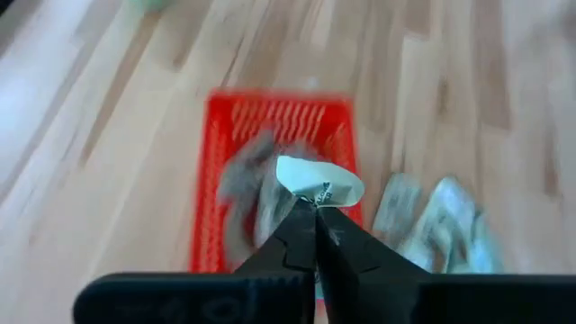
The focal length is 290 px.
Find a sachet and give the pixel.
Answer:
(317,183)

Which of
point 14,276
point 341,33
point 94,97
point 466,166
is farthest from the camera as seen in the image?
point 341,33

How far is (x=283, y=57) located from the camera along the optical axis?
31.5 cm

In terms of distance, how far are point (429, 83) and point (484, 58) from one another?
0.092m

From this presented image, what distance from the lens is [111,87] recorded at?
27.7 cm

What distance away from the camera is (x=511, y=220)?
0.278 metres

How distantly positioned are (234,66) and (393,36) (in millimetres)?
193

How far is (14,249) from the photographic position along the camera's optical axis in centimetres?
21.9

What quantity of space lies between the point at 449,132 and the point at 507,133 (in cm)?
6.9

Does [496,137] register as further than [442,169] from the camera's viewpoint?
Yes

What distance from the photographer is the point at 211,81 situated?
293 millimetres

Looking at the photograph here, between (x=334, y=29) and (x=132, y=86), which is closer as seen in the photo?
(x=132, y=86)

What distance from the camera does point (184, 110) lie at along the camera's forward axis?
278mm

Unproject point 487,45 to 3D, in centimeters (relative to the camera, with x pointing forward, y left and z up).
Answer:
(36.0, -24.6, 14.9)

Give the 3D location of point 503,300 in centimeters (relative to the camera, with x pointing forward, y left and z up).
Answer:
(3.6, -2.7, -1.7)

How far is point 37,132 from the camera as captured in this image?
252 millimetres

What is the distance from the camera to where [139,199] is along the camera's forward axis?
24.3cm

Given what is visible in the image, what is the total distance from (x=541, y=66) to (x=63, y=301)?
0.547 meters
